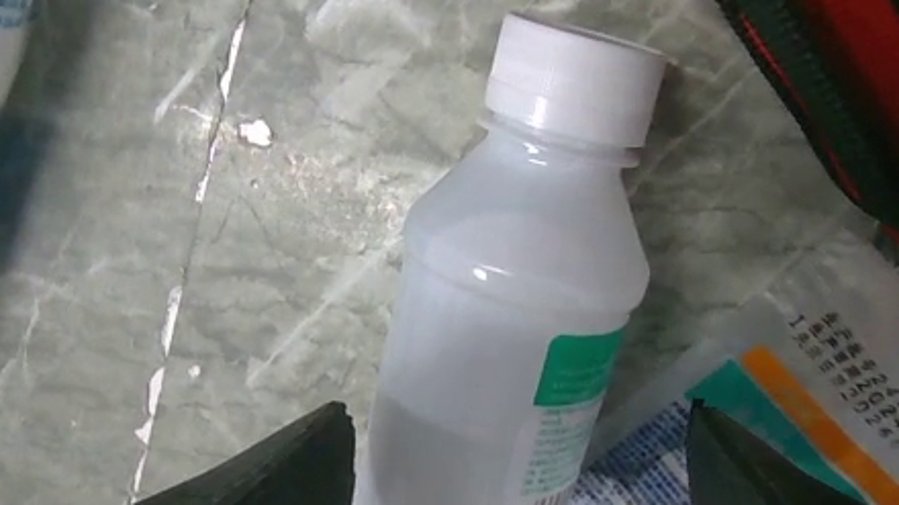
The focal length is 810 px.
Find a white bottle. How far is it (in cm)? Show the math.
Pixel: (524, 285)
Edge pixels: (404, 275), (622, 329)
Apparent span = √((622 − 404)² + (329 − 275)²) = 225 px
Physical span ≈ 3.9 cm
Depth = focal length × physical span ÷ apparent span = 810 × 3.9 ÷ 225 = 14.0 cm
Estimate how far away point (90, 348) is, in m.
0.195
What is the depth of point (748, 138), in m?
0.161
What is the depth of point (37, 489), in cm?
21.2
